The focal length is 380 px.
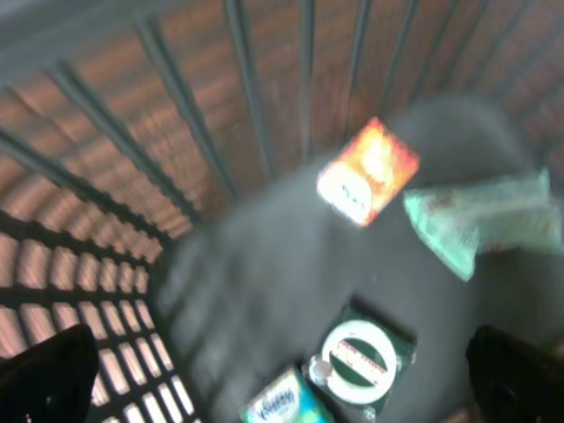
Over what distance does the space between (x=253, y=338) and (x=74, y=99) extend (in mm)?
227

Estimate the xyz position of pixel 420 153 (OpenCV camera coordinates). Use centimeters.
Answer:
(12.3, -5.2, 34.0)

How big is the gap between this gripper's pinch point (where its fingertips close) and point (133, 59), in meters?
0.115

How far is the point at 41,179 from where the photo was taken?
172 mm

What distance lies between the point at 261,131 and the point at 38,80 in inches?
5.21

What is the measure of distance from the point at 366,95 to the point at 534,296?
215 millimetres

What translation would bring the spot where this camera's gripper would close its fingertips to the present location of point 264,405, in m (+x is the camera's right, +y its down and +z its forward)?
(-0.011, 0.107, 0.180)

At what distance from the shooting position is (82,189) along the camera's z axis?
0.195 meters

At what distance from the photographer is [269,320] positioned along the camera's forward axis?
0.312 m

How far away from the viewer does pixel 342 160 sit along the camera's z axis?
31.5 centimetres

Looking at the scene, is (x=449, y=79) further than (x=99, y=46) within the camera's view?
Yes

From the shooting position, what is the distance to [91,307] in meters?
0.238

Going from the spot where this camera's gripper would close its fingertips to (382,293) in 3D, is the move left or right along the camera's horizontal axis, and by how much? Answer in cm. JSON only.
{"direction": "right", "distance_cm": 8.5}

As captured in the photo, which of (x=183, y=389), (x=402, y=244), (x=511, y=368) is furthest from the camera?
(x=402, y=244)

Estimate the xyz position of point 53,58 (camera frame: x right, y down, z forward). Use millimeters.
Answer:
(-76, -51, 125)

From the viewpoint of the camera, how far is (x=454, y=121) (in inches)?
13.50

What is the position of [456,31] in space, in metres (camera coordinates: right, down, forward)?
(0.115, -0.119, 0.251)

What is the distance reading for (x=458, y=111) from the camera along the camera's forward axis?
13.46 inches

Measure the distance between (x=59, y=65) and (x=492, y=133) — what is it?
13.12 inches

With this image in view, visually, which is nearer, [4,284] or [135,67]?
[135,67]

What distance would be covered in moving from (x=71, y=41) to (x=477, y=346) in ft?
0.490

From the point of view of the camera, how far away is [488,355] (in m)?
0.087

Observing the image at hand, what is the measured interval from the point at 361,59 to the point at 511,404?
0.630ft

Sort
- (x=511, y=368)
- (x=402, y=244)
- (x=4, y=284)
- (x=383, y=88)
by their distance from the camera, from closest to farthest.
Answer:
1. (x=511, y=368)
2. (x=4, y=284)
3. (x=383, y=88)
4. (x=402, y=244)

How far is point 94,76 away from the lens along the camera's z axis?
13.9 cm

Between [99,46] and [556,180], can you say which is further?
[556,180]

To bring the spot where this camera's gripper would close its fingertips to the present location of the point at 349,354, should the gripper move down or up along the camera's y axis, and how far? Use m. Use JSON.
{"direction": "down", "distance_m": 0.074}
